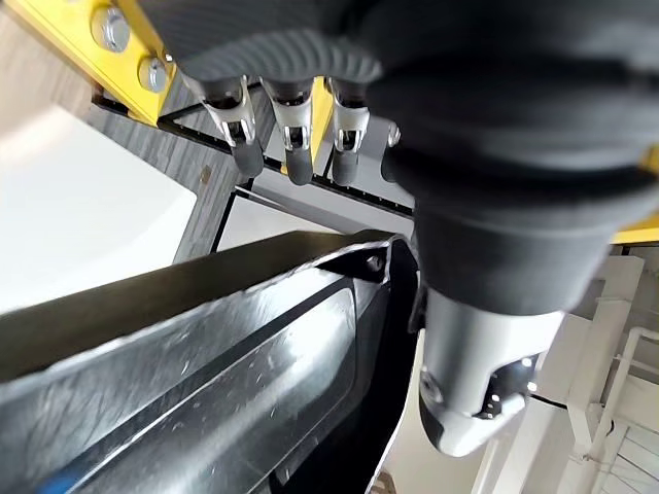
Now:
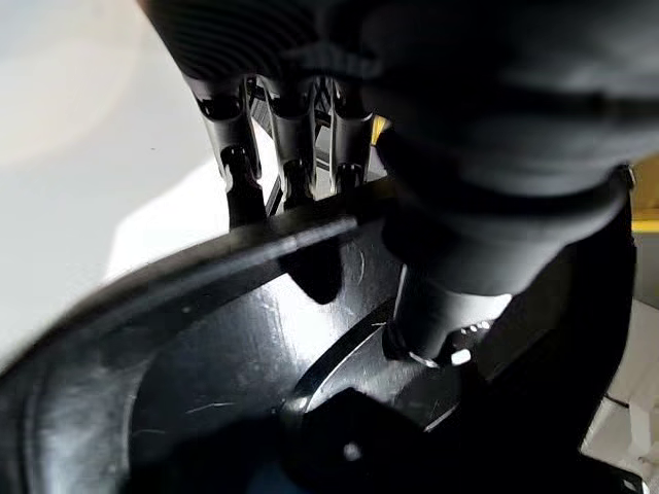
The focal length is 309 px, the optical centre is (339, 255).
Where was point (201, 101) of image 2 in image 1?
on the gripper
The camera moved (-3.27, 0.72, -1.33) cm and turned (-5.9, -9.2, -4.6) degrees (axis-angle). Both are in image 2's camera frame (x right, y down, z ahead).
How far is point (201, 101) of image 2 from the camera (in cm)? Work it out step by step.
In image 1: it moves with the camera, so can't triangulate
Depth by eye ≈ 9.7 cm
